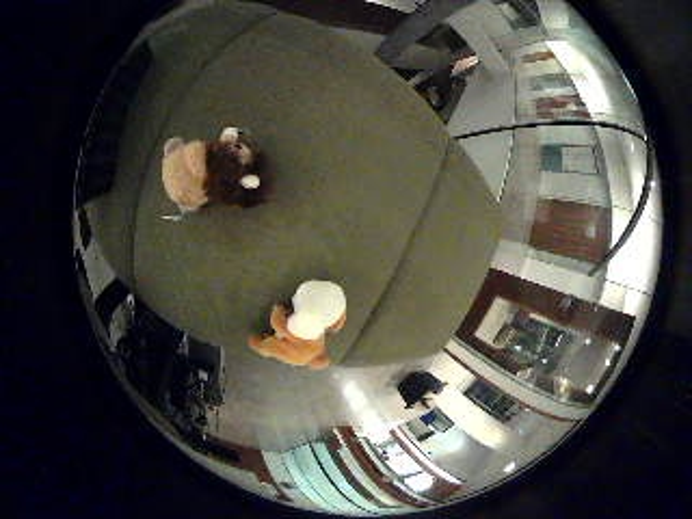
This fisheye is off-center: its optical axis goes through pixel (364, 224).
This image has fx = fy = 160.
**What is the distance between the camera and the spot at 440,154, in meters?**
0.373 m.

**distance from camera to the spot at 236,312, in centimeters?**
22.2 cm.

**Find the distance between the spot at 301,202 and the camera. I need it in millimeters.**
253 mm.

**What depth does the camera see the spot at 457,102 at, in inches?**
135.8 in.

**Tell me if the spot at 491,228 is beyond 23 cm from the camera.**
Yes.

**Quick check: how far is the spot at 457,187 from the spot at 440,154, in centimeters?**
11.1 cm.

